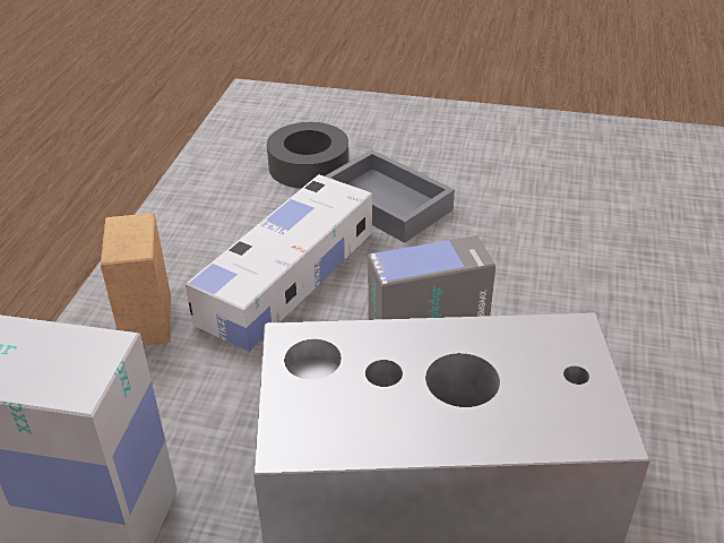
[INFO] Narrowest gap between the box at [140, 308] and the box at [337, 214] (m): 0.012
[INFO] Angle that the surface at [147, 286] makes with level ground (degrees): 90
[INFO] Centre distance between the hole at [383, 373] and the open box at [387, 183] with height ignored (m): 0.219
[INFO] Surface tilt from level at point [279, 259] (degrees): 0
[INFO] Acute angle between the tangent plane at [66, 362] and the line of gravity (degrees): 90
